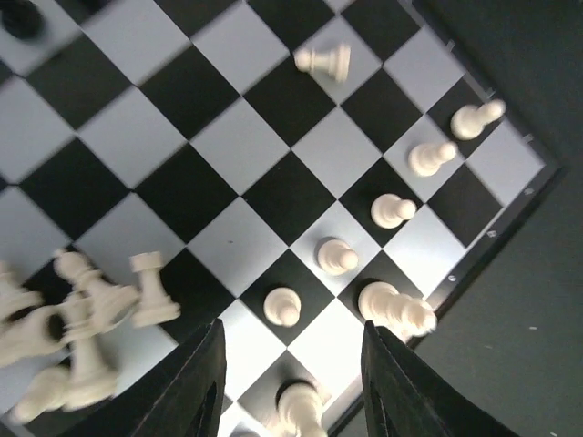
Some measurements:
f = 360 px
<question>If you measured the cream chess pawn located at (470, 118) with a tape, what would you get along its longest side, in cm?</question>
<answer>approx. 2.4 centimetres</answer>
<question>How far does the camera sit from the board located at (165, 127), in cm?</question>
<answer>approx. 15.3 centimetres</answer>
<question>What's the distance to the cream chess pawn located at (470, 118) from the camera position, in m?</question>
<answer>approx. 0.170 metres</answer>
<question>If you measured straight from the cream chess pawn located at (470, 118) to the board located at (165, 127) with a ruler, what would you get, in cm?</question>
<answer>approx. 14.1 centimetres</answer>
